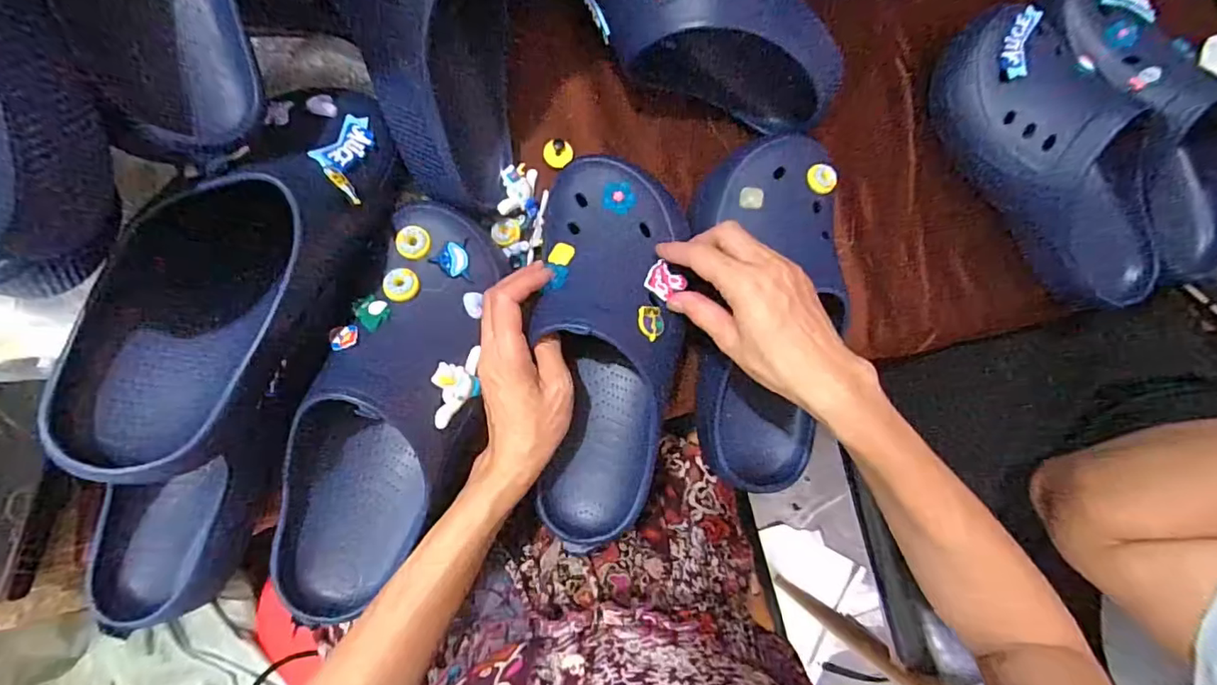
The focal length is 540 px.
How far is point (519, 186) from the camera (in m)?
0.44
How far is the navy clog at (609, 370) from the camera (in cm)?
40.0
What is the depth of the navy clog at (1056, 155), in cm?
48.3
